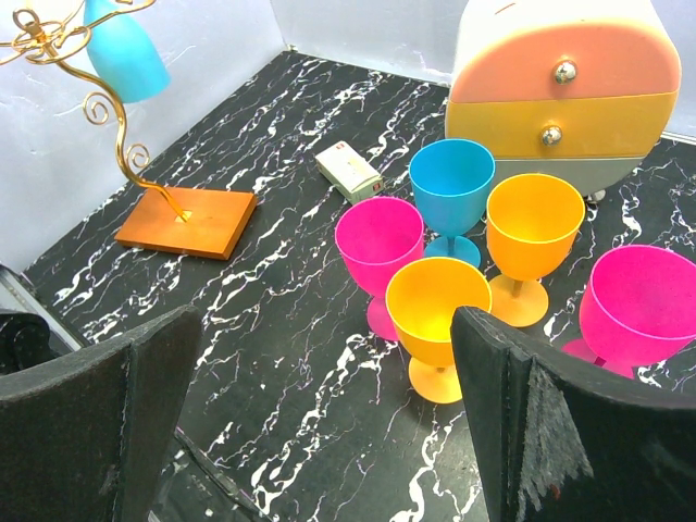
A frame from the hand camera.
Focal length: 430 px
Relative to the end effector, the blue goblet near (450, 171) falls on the right.
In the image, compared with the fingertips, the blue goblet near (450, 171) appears higher.
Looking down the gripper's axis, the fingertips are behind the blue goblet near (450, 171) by 29.5 centimeters.
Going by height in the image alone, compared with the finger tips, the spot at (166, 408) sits lower.
